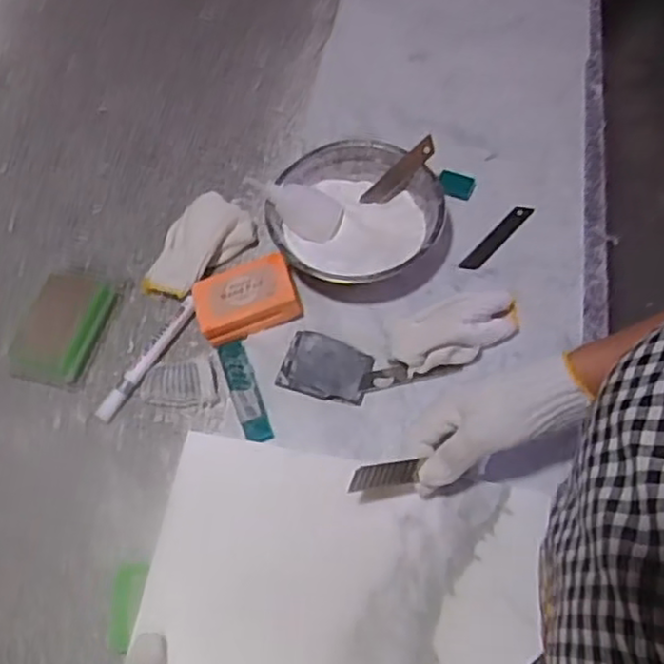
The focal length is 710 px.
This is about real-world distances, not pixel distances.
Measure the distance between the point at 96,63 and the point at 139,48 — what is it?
0.183 feet

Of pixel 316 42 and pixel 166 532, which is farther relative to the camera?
pixel 316 42

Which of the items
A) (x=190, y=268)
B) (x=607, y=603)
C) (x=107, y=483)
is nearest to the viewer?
(x=607, y=603)

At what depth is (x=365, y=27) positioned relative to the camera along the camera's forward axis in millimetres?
873

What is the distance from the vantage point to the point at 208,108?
826 mm

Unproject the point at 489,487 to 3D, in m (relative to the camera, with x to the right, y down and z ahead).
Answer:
(0.126, 0.124, 0.568)

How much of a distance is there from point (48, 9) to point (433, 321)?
2.291 ft

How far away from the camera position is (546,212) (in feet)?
2.35

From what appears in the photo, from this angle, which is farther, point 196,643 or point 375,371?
point 375,371

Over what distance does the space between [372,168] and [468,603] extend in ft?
1.36

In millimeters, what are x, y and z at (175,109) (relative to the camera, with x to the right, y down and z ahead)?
(-181, -257, 822)

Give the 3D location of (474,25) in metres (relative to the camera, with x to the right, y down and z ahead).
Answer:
(0.173, -0.373, 0.865)

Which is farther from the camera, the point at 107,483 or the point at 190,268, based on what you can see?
the point at 190,268

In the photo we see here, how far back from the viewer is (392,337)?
25.04 inches

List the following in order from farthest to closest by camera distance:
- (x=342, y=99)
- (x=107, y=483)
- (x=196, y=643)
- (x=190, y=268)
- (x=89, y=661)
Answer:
(x=342, y=99) → (x=190, y=268) → (x=107, y=483) → (x=89, y=661) → (x=196, y=643)

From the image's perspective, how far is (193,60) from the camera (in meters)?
0.87

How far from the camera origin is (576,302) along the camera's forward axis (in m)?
0.67

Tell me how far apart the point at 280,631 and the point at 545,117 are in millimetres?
596

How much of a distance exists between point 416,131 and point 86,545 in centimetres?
53.4

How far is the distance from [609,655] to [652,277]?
147.7 cm

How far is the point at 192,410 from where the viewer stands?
63.3 centimetres

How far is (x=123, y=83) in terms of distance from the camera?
0.85 meters

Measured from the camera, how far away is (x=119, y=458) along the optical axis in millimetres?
622
